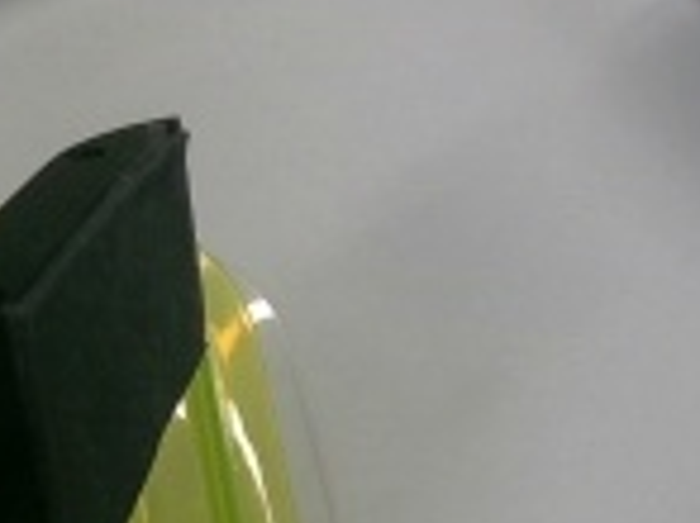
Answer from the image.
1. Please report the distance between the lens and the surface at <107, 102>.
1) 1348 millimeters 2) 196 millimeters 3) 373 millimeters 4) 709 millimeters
2)
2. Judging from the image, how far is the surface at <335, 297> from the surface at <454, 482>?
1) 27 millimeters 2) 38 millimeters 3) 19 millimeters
2)
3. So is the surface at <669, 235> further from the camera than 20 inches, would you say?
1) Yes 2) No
2)
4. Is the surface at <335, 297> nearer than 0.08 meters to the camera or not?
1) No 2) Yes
1)
